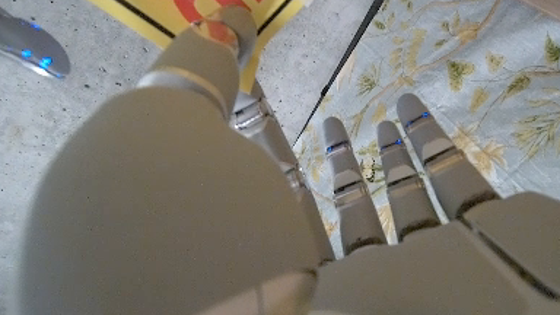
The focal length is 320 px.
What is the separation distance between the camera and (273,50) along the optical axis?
32.02 inches

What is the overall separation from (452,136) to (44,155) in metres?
0.862

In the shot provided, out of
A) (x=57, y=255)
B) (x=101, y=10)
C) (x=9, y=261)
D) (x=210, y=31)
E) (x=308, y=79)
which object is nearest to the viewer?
(x=57, y=255)

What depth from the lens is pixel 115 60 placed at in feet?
2.394

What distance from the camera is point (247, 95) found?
0.132 meters

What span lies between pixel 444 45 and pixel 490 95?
128 millimetres

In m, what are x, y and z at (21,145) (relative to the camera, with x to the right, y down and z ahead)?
(-0.545, -0.022, 0.782)

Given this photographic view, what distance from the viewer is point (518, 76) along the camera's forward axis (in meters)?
0.424

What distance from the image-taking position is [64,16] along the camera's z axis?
25.87 inches

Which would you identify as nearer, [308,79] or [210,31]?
[210,31]

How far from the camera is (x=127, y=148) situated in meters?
0.060

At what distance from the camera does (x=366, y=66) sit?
68.4cm

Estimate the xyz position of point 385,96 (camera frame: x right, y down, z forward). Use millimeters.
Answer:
(211, -109, 621)

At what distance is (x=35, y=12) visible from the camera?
64.1cm

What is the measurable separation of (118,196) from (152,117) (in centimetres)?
1.6

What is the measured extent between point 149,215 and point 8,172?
0.953 metres

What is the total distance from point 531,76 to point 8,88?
0.909m

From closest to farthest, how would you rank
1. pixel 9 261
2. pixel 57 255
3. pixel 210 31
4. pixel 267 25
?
1. pixel 57 255
2. pixel 210 31
3. pixel 267 25
4. pixel 9 261

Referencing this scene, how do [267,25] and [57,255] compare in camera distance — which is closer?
[57,255]

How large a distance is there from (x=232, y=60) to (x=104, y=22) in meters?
0.694

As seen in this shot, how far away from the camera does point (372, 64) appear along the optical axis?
2.194ft

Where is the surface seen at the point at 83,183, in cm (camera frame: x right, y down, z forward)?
(-3.0, 0.4, 5.6)
